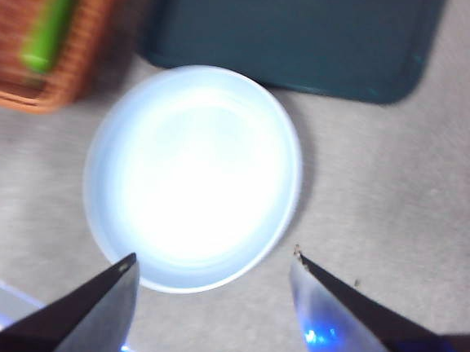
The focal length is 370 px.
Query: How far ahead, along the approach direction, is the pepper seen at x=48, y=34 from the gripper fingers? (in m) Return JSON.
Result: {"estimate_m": 0.298}
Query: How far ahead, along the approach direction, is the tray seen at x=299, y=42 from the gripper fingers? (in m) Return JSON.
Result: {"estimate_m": 0.237}
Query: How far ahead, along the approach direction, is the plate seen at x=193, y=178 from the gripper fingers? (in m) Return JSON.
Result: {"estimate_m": 0.208}
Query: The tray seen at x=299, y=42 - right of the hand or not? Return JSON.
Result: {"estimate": true}
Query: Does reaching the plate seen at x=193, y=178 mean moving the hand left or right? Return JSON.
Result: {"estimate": "left"}
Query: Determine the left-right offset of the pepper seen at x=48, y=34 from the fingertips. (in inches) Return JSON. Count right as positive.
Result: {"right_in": -6.7}
